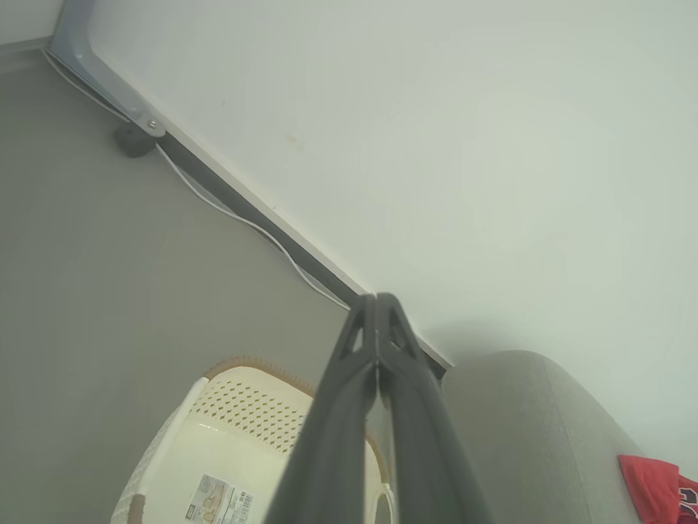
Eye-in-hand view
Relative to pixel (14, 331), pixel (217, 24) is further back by 15.9 cm.
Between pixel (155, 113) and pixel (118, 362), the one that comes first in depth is pixel (118, 362).
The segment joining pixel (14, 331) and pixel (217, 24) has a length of 51.0 cm.
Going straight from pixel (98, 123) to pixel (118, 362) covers 44.0 cm.
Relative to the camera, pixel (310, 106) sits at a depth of 62.2 cm.
